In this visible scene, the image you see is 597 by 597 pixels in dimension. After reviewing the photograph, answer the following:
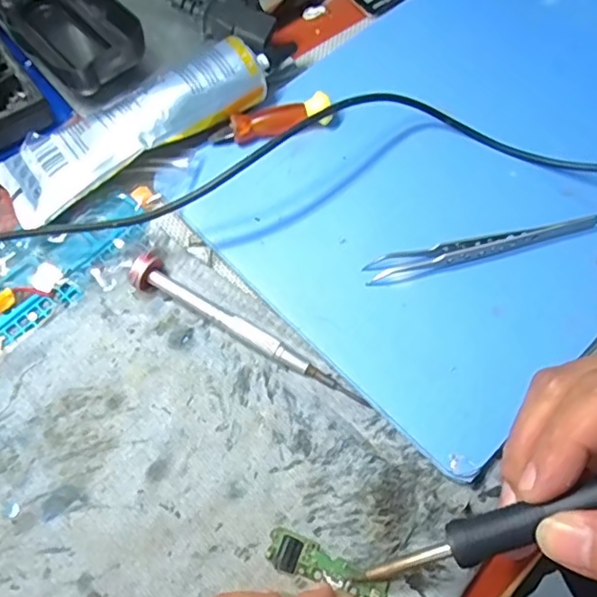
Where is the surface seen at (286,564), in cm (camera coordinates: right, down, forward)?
(-0.5, 10.3, 22.2)

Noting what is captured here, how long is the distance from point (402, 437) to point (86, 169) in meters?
0.192

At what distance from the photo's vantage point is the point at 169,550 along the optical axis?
227 mm

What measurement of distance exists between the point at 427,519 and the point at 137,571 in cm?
11.6

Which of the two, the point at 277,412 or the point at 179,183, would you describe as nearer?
the point at 277,412

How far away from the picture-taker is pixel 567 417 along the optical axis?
7.45 inches

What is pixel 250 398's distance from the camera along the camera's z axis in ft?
0.825

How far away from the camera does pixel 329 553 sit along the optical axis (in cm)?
22.5

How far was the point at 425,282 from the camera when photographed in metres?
0.268

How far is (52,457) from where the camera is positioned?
0.242m

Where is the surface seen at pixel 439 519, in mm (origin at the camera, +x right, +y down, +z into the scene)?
(57, 89, 229)

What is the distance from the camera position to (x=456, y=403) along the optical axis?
0.800ft

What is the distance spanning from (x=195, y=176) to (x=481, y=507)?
0.205 m

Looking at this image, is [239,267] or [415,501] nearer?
[415,501]

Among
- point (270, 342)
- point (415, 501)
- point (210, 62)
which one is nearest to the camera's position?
point (415, 501)

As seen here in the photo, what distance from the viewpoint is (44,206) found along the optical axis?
27.0 centimetres

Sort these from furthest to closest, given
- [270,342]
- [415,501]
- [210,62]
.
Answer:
[210,62]
[270,342]
[415,501]

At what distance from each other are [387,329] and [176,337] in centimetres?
9.7

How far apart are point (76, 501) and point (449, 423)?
158 mm

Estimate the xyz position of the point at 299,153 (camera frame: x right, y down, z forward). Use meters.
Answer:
(0.001, -0.077, 0.303)

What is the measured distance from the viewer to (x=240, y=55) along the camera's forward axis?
0.962ft

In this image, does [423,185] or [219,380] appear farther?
[423,185]

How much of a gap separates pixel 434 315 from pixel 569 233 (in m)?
0.080
